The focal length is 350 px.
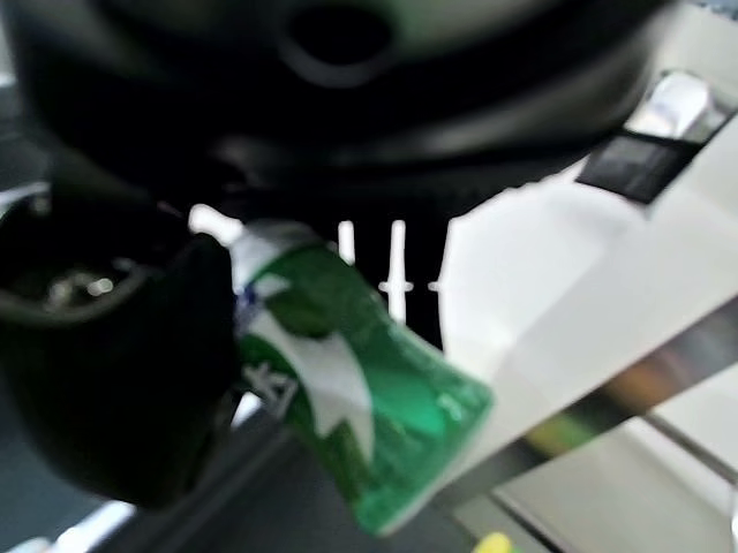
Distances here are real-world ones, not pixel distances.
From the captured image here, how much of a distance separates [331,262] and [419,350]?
0.102 feet

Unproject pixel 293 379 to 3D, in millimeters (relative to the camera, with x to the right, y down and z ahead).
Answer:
(-17, 21, 79)

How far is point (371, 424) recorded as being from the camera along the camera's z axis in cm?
7.7

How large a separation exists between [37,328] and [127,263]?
0.015 metres

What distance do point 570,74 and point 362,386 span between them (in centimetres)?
6.7

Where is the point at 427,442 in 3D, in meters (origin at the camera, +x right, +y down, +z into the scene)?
(0.013, 0.033, 0.074)

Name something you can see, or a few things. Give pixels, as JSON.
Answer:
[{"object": "small green can", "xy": [358, 403]}]

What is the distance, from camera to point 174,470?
0.066m

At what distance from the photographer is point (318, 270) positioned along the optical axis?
84mm

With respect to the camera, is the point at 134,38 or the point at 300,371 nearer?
the point at 134,38

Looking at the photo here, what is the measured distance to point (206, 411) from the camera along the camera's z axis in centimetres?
6.9

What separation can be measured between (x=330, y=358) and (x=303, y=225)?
0.114 feet

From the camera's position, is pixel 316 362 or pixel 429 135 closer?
pixel 429 135

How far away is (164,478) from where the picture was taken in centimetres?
6.5

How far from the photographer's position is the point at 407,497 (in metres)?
0.074

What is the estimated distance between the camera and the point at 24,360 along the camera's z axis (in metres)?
0.047

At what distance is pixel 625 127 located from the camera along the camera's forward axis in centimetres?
6.2
